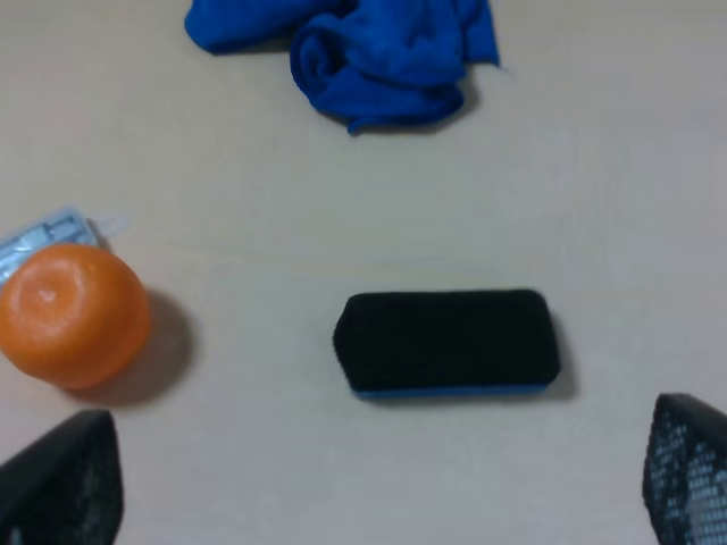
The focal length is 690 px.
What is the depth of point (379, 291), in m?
0.414
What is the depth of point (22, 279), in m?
0.353
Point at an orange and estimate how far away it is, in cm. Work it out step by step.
Location: (74, 305)
Edges: (22, 266), (123, 367)
Size in the image = √((123 − 22)² + (367 − 266)²) = 143 px
Real size ≈ 7.2 cm
Depth = focal length × real size / size in the image = 690 × 7.2 / 143 = 34.7 cm
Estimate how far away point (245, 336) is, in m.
0.400
